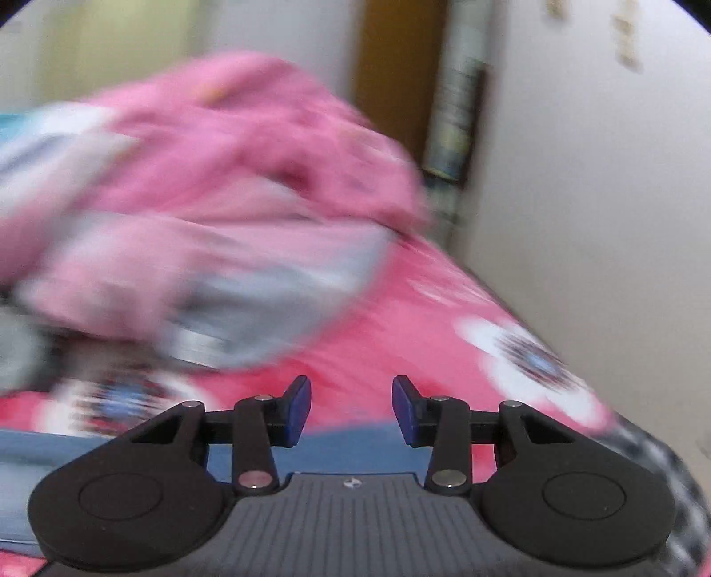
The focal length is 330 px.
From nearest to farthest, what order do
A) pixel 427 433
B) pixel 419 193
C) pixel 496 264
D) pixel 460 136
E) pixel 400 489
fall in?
pixel 400 489
pixel 427 433
pixel 419 193
pixel 496 264
pixel 460 136

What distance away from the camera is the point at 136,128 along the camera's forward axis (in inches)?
15.66

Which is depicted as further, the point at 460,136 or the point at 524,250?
the point at 460,136

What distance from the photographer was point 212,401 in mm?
340

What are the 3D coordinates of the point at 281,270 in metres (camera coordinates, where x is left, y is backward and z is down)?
(0.093, -0.422, -0.043)

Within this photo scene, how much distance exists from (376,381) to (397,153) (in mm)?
562

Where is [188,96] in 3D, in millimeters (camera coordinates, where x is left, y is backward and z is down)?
(304, -467, -383)

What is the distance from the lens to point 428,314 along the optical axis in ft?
1.775

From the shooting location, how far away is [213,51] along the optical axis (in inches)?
60.76

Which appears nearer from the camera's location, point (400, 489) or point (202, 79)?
point (400, 489)

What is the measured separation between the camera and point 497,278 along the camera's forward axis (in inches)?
64.37

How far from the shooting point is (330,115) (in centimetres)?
68.7

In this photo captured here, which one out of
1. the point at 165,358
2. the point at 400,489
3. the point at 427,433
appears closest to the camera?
the point at 400,489

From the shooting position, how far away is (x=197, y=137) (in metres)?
0.491

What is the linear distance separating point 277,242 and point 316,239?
0.073 m

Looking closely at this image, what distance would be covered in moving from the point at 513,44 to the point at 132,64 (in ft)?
6.857

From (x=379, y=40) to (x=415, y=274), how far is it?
175.5 centimetres

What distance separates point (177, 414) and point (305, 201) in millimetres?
619

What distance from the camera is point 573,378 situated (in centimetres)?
42.3

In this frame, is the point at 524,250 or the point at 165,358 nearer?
the point at 165,358

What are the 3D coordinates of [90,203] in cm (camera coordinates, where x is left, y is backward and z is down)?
(40.4, -37.5, -15.5)

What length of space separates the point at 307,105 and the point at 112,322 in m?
0.631

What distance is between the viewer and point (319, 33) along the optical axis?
1670 mm
